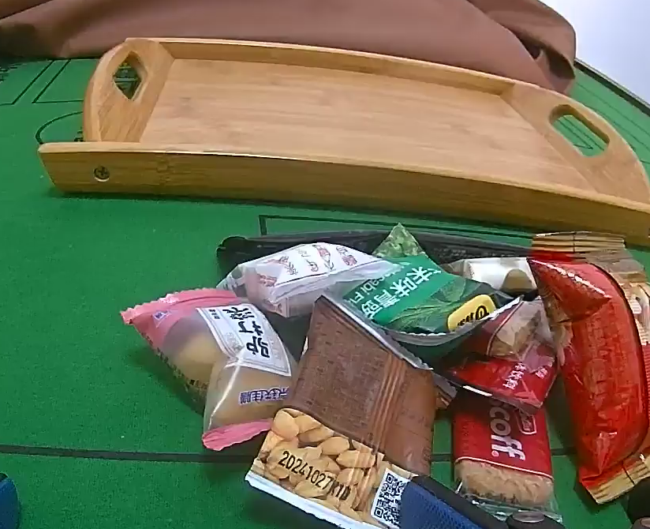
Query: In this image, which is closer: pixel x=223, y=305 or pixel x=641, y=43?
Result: pixel x=223, y=305
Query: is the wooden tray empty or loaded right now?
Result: The wooden tray looks empty.
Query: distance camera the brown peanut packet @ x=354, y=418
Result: 159 mm
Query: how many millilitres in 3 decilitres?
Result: 3 decilitres is 300 millilitres.
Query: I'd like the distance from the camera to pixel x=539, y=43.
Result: 643 mm
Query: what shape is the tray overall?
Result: It's a long rectangle with raised sides and taller, rounded handle ends.
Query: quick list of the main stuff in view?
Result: Wooden tray, pile of snack packets, green surface, brown cloth
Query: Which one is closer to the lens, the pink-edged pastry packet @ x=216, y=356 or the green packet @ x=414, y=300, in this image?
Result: the pink-edged pastry packet
